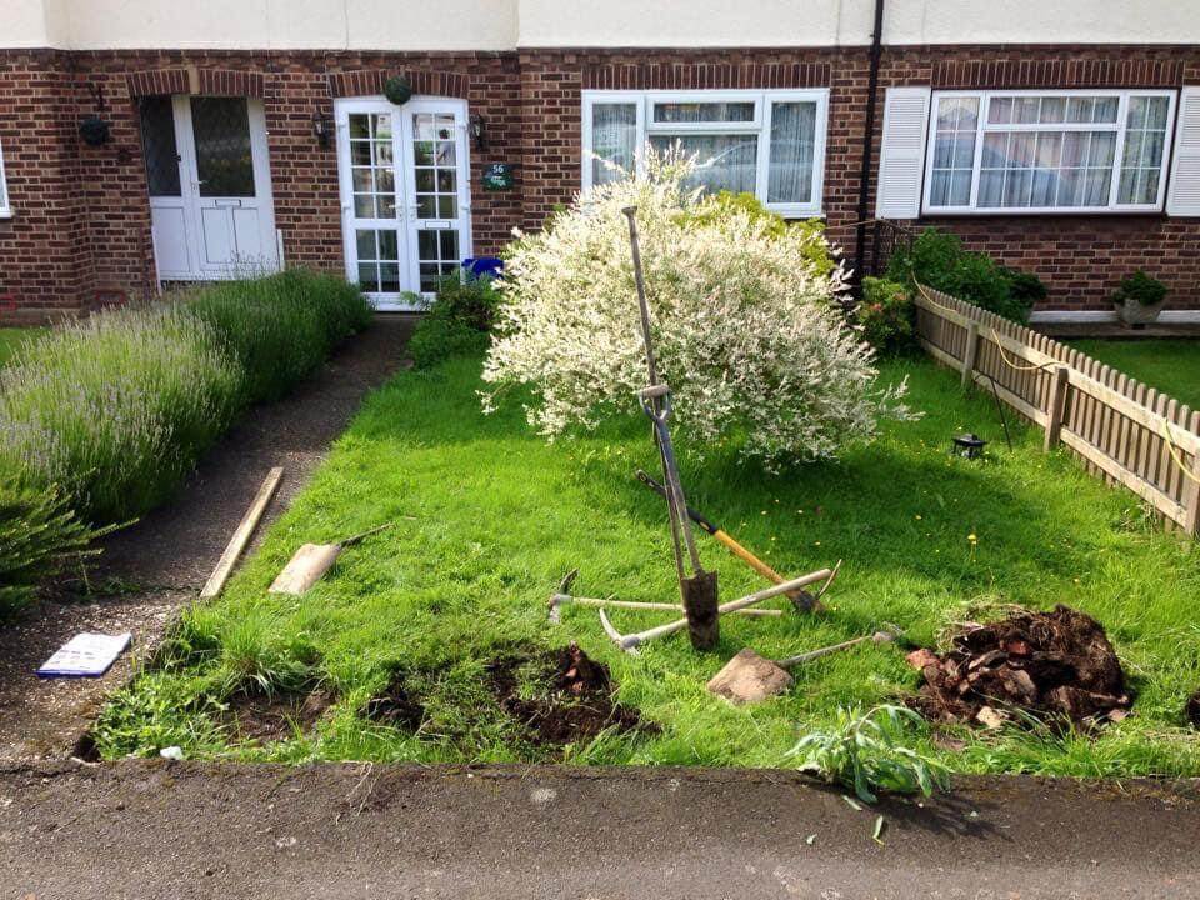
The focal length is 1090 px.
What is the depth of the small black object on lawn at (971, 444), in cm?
748.0
